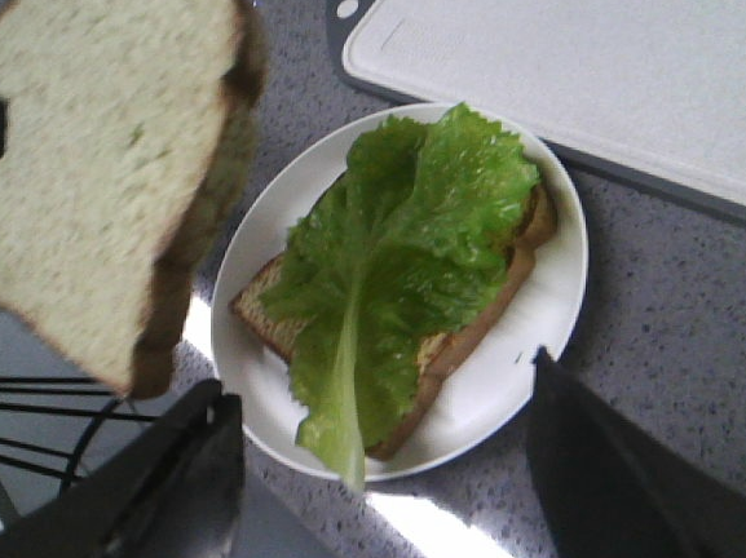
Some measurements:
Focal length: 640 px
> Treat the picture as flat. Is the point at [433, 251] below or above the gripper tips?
above
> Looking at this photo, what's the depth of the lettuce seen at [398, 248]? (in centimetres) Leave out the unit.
25.3
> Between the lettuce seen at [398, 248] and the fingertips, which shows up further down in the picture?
the fingertips
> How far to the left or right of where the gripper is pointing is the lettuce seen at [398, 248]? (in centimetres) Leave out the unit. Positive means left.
-0.8
